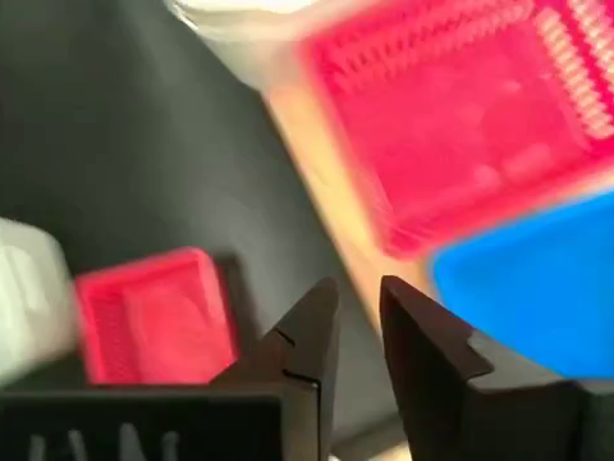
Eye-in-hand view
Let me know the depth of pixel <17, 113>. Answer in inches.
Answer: 17.2
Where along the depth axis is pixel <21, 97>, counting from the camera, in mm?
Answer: 439
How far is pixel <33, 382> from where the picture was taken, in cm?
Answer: 40.6
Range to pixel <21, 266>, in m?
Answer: 0.359
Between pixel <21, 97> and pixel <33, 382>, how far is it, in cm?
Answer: 28.3
